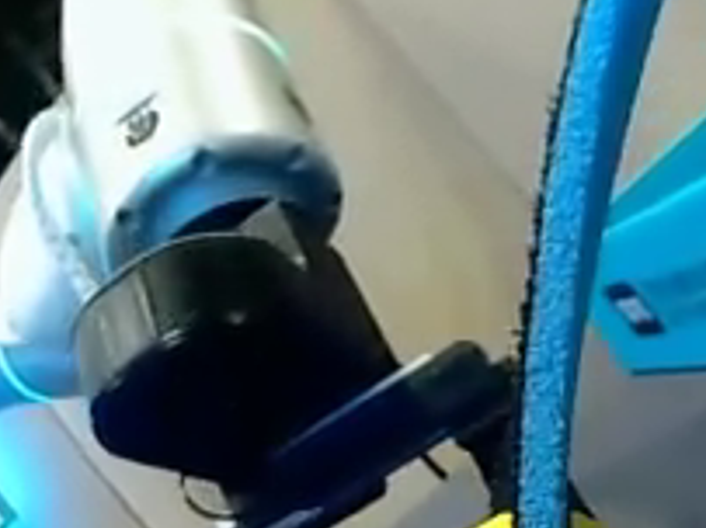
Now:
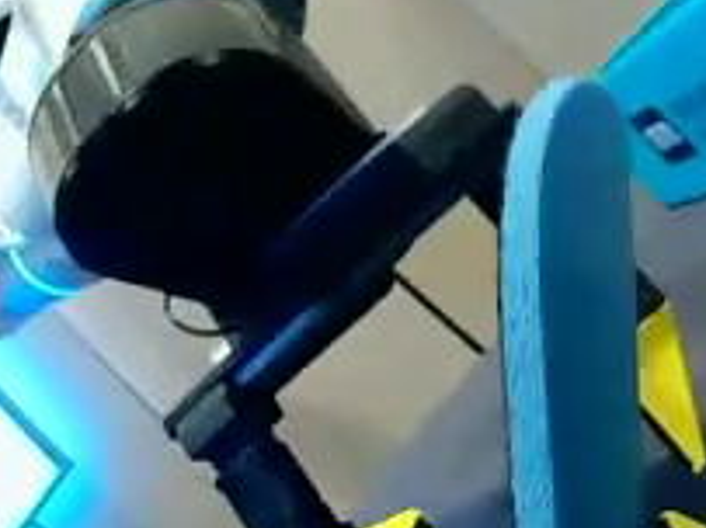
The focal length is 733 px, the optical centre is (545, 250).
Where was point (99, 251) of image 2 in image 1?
moved
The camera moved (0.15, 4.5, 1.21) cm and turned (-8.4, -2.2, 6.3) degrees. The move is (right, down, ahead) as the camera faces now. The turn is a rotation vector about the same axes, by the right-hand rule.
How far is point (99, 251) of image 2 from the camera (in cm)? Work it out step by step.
Match in image 1: it moved, so can't triangulate
Estimated depth ≈ 14.1 cm
